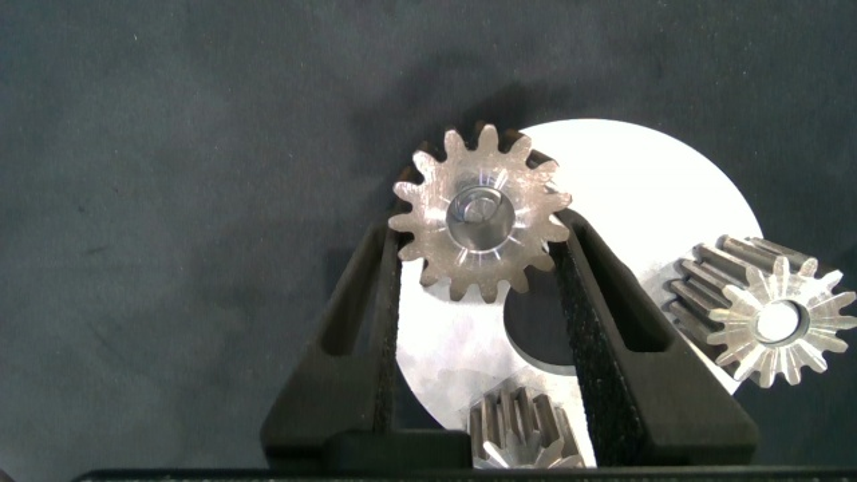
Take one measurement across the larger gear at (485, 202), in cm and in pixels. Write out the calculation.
Actual size ≈ 3.7 cm
Edges: (447, 277), (520, 136)
Apparent size = √((520 − 447)² + (277 − 136)²) = 159 px
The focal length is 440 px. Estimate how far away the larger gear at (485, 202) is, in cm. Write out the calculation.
Distance = focal length × actual size ÷ apparent size = 440 × 3.7 ÷ 159 = 10.2 cm
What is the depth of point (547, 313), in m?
0.164
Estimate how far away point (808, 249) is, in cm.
15.3
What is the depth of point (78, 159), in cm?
16.5
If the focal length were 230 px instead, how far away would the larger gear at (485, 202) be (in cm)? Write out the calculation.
Distance = focal length × actual size ÷ apparent size = 230 × 3.7 ÷ 159 = 5.4 cm
